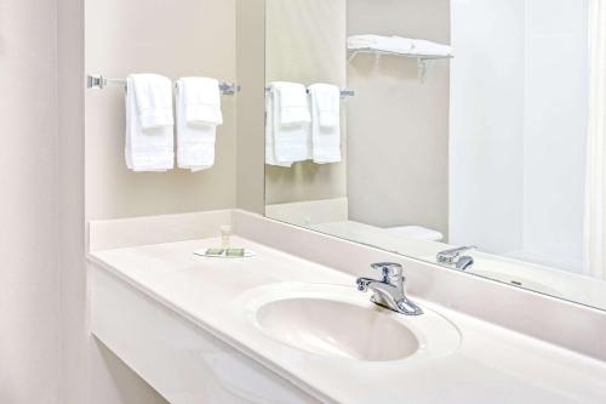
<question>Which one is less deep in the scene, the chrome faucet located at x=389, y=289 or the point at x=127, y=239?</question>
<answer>the chrome faucet located at x=389, y=289</answer>
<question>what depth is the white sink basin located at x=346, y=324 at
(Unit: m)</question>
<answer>2.09 m</answer>
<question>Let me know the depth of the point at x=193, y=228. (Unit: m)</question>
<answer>2.69 m</answer>
